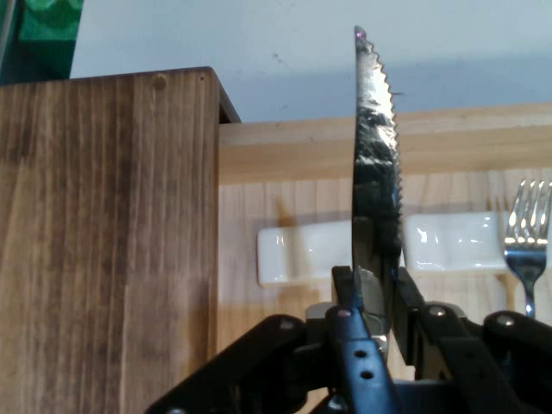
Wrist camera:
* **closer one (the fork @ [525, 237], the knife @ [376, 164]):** knife
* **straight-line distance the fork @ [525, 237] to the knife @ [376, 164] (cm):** 24
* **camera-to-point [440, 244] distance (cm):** 37
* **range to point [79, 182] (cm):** 32
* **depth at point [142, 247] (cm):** 30
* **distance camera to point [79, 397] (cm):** 29
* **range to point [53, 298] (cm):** 31
